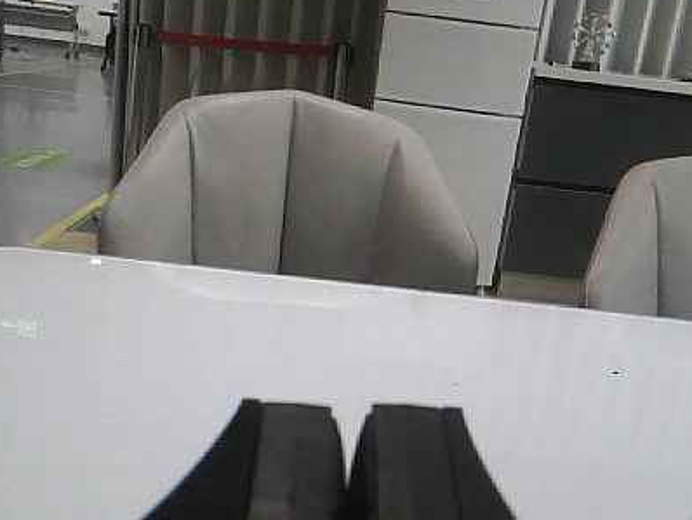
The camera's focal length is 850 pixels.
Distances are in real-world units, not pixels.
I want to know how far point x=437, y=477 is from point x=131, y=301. About 72.1 cm.
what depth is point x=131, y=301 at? About 78.8 cm.
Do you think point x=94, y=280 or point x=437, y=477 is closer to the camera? Point x=437, y=477.
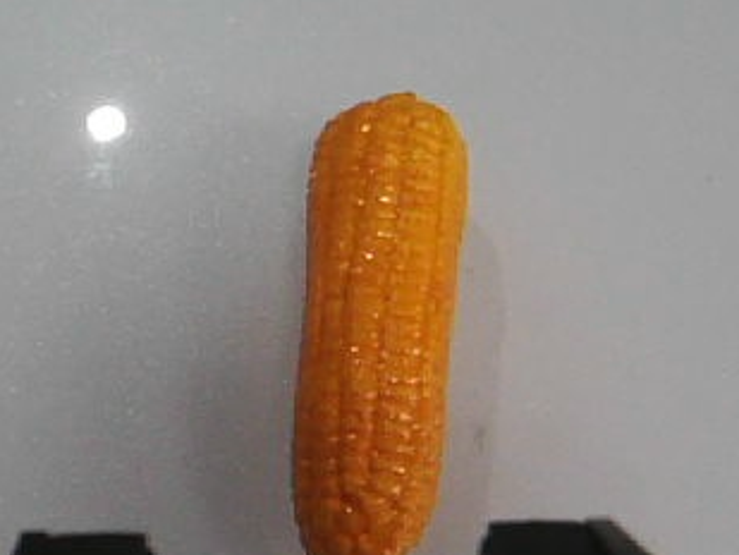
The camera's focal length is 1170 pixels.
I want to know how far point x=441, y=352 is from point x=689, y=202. About 10.4 cm.
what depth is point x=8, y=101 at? About 37.5 cm.
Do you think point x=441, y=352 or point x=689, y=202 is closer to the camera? Point x=441, y=352.
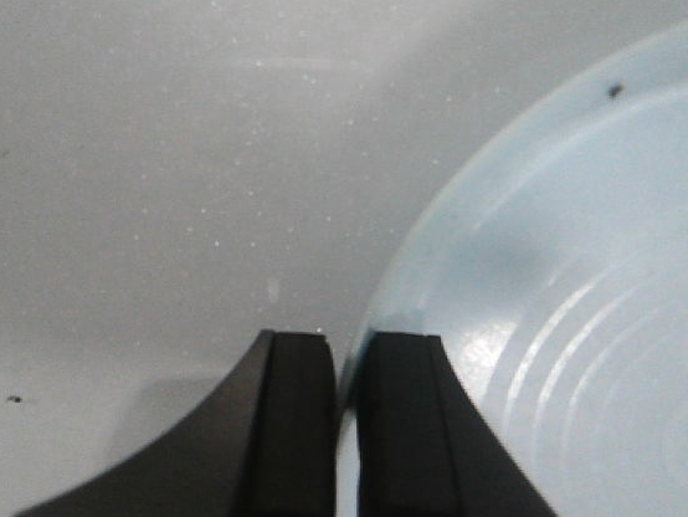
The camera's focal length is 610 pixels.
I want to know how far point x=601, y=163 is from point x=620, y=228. About 1.5 cm.
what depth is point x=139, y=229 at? About 12.5 cm.
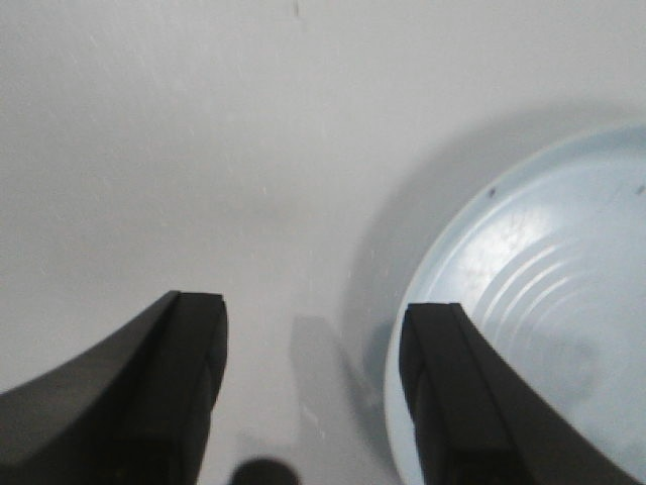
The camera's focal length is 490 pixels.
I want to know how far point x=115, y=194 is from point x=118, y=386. About 11.2 cm.
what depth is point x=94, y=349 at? About 8.7 cm.
